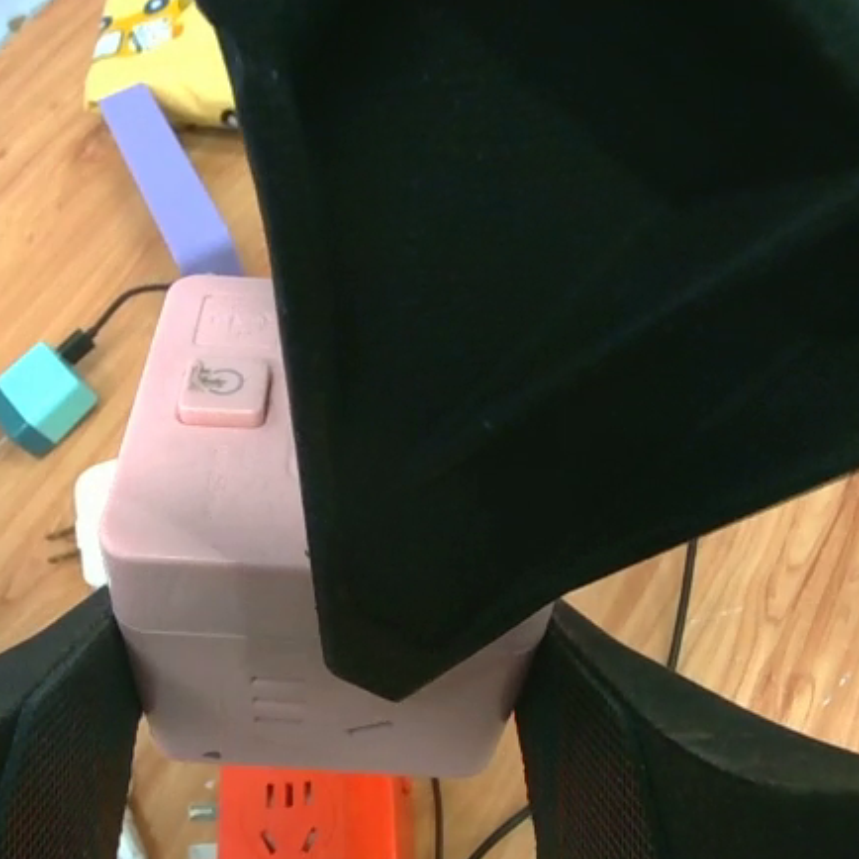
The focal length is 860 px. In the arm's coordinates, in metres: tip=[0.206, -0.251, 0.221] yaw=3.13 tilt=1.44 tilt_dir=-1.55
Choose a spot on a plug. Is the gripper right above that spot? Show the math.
Plug: at (40, 400)
Where the gripper would land: (333, 584)
Offset right in the picture ≈ -0.189 m
Offset up in the picture ≈ 0.192 m
Picture right, in the arm's axes = (cos(yaw), sin(yaw)) = (cos(3.13), sin(3.13)) = (-1.000, 0.012)
Picture up, in the arm's axes = (-sin(yaw), cos(yaw)) = (-0.012, -1.000)
Move = offset right · picture right + offset up · picture up = -0.189 · (-1.000, 0.012) + 0.192 · (-0.012, -1.000) = (0.187, -0.194) m
New position = tip + move = (0.206, -0.251) + (0.187, -0.194) = (0.393, -0.445) m
Distance to move = √(0.187² + (-0.194)²) = 0.269 m
Lined up (within 0.02 m)? 0.269 ≥ 0.02, so no
